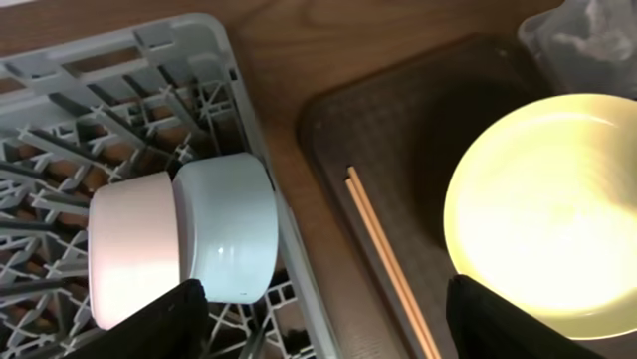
<question>If this photo were printed as a transparency, would the light blue bowl near (222, 185) appear on the right or left when viewed face-down?</question>
<answer>right</answer>
<question>For a person standing where the camera is and facing the same way, which hand, right or left, is nearer to the yellow plate near (540, 204)?</question>
<answer>right</answer>
